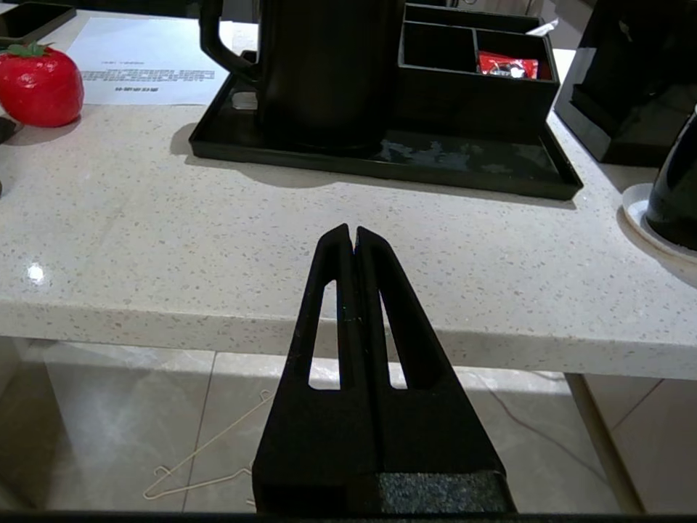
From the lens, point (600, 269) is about 15.0 inches away.
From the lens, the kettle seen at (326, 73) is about 16.9 inches away.
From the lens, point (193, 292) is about 12.8 inches away.
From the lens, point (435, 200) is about 16.7 inches away.
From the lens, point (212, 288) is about 13.0 inches away.
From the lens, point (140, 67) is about 22.4 inches away.
